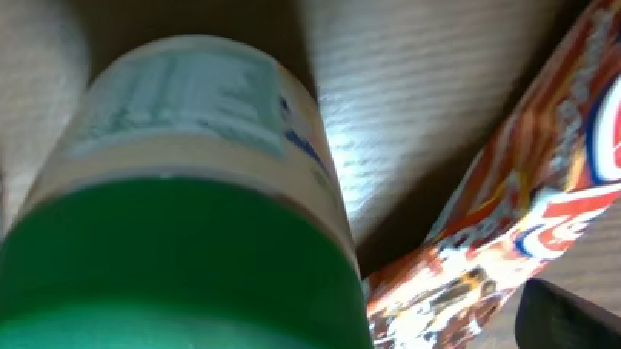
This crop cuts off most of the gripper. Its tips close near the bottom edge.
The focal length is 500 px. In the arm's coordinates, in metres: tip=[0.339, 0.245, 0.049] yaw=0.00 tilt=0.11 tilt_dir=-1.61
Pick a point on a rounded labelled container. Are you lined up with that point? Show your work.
Rounded labelled container: at (166, 315)
Where the gripper would land: (254, 165)
Offset right in the picture ≈ -0.009 m
Offset up in the picture ≈ 0.033 m (measured parallel to the ground, though from here the point appears below the landing spot)
Picture right, in the arm's axes = (cos(yaw), sin(yaw)) = (cos(0.00), sin(0.00)) = (1.000, 0.000)
Picture up, in the arm's axes = (-sin(yaw), cos(yaw)) = (0.000, 1.000)
Move = offset right × picture right + offset up × picture up = -0.009 × (1.000, 0.000) + 0.033 × (0.000, 1.000) = (-0.009, 0.033) m
Goal = tip + move = (0.339, 0.245) + (-0.009, 0.033) = (0.330, 0.278) m
Distance to move = √((-0.009)² + 0.033²) = 0.034 m
Lined up (within 0.02 m)? 0.034 ≥ 0.02, so no
